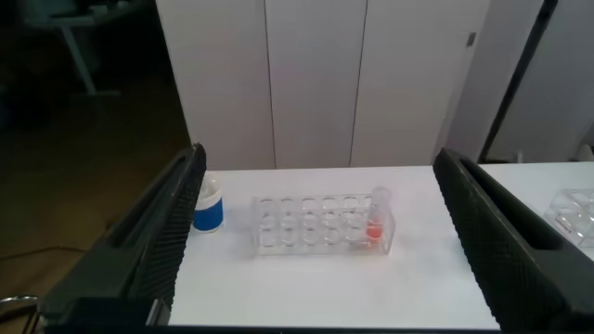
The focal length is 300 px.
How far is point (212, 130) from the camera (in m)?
1.298
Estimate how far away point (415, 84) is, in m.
1.167
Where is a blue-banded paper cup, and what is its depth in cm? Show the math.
Pixel: (209, 204)
Edges: (207, 232), (212, 174)
Apparent size = sqrt((212 - 207)**2 + (232 - 174)**2) = 58 px
Real size ~ 10.7 cm
Depth = focal length * real size / apparent size = 300 * 10.7 / 58 = 55.3 cm
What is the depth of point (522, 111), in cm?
158.1
